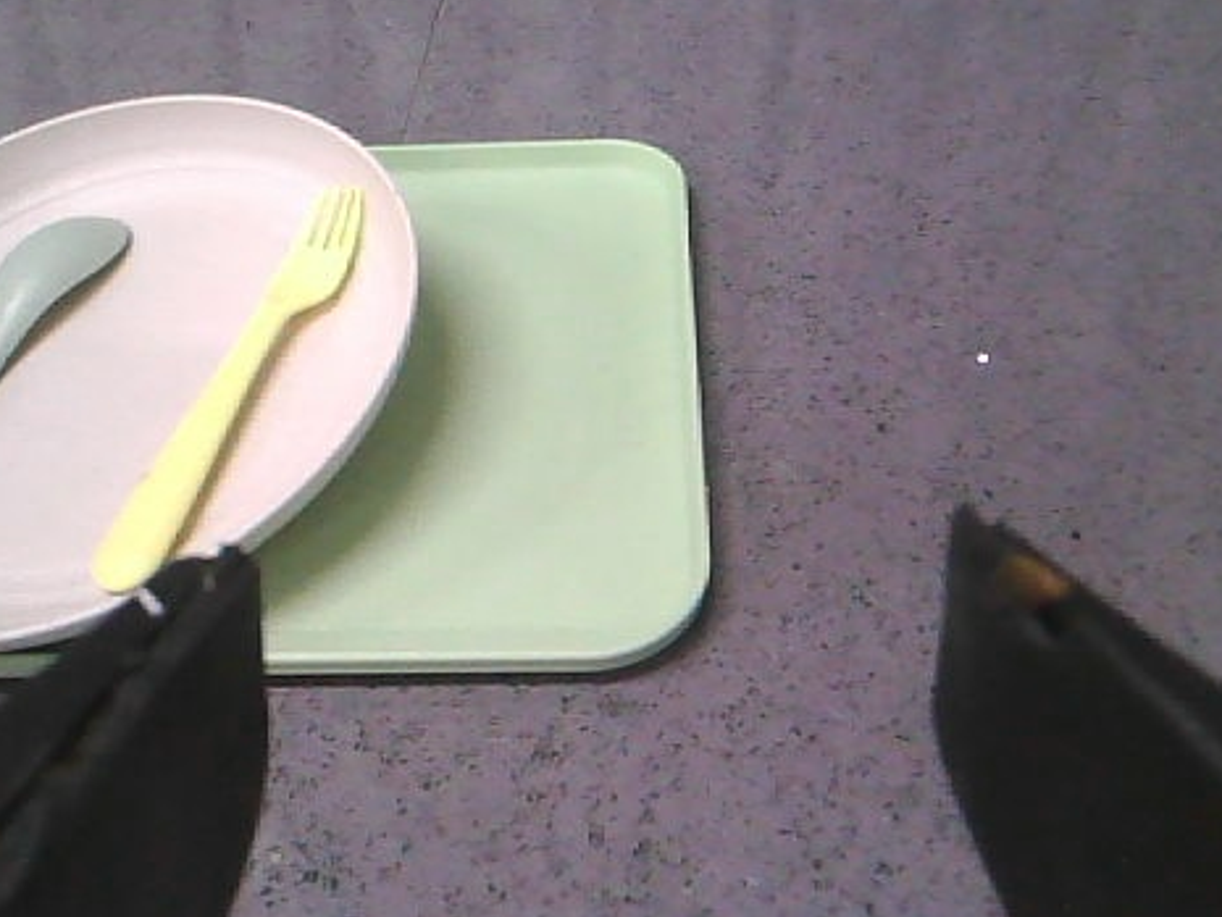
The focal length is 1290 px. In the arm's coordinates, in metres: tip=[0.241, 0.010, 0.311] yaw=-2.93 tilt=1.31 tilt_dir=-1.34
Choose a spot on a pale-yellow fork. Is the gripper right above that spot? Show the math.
Pale-yellow fork: at (237, 398)
Spot straight below the gripper: below the image
Error right in the image ≈ -0.136 m
Error up in the image ≈ 0.259 m
Image right, in the arm's axes = (cos(yaw), sin(yaw)) = (cos(-2.93), sin(-2.93)) = (-0.978, -0.210)
Image up, in the arm's axes = (-sin(yaw), cos(yaw)) = (0.210, -0.978)
Move = error right × image right + error up × image up = -0.136 × (-0.978, -0.210) + 0.259 × (0.210, -0.978) = (0.187, -0.225) m
Target = tip + move = (0.241, 0.010) + (0.187, -0.225) = (0.428, -0.215) m
Length of the move = √(0.187² + (-0.225)²) = 0.293 m
Lined up (within 0.02 m)? 0.293 ≥ 0.02, so no
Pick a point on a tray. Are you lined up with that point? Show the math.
Tray: at (553, 424)
Spot straight below the gripper: below the image
Error right in the image ≈ -0.028 m
Error up in the image ≈ 0.244 m
Image right, in the arm's axes = (cos(yaw), sin(yaw)) = (cos(-2.93), sin(-2.93)) = (-0.978, -0.210)
Image up, in the arm's axes = (-sin(yaw), cos(yaw)) = (0.210, -0.978)
Move = error right × image right + error up × image up = -0.028 × (-0.978, -0.210) + 0.244 × (0.210, -0.978) = (0.079, -0.233) m
Target = tip + move = (0.241, 0.010) + (0.079, -0.233) = (0.320, -0.223) m
Length of the move = √(0.079² + (-0.233)²) = 0.246 m
Lined up (within 0.02 m)? 0.246 ≥ 0.02, so no
